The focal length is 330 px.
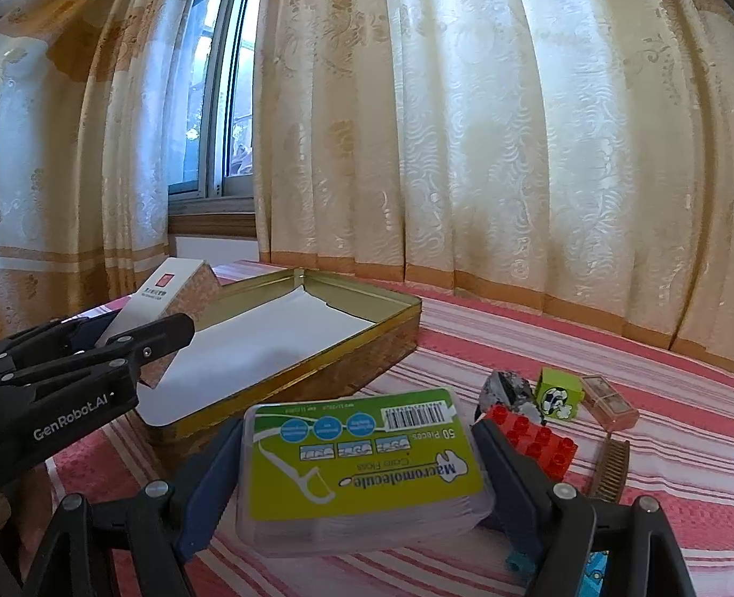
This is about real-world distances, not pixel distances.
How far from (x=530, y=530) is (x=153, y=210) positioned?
1062 millimetres

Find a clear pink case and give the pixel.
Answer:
(610, 401)

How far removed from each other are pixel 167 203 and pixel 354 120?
0.685m

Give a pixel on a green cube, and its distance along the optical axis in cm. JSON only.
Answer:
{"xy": [560, 395], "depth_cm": 23.0}

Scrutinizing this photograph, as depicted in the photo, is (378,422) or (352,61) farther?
(352,61)

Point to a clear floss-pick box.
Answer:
(360, 468)

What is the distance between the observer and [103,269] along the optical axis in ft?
2.981

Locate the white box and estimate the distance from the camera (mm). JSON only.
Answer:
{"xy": [161, 290], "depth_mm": 162}

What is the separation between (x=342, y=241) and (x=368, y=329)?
1.247 feet

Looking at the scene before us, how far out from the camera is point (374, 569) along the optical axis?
0.117 metres

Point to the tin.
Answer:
(355, 333)

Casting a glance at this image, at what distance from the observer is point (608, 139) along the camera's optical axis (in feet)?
1.129

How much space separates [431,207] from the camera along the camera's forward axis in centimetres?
50.8

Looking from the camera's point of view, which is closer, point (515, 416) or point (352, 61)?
point (515, 416)

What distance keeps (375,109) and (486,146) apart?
19.2cm

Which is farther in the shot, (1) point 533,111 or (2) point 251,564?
(1) point 533,111

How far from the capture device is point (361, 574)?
114mm

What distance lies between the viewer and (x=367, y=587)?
107 millimetres

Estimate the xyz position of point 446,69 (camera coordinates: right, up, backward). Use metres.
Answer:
(0.138, 0.401, -0.460)

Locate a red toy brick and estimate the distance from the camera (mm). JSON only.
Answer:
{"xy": [531, 440], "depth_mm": 158}

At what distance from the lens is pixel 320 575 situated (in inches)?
4.39

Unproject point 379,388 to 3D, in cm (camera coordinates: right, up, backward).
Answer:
(1.1, -7.7, -27.3)

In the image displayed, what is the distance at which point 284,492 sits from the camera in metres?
0.079
